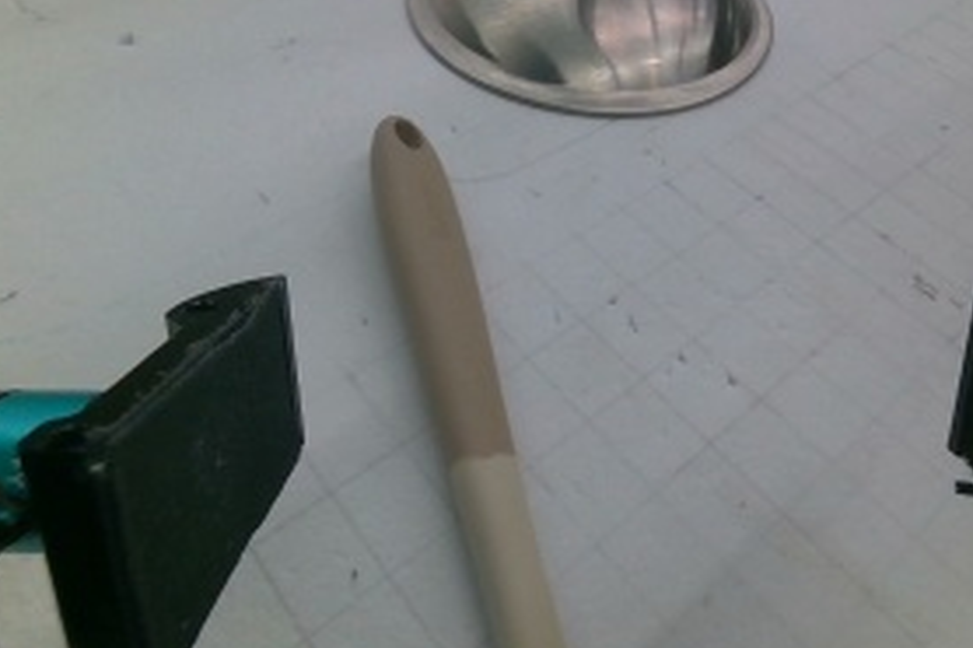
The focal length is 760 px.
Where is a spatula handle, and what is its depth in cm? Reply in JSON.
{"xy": [460, 380], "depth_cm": 18.2}
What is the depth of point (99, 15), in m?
0.283
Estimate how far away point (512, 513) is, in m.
0.168
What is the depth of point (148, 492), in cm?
6.3
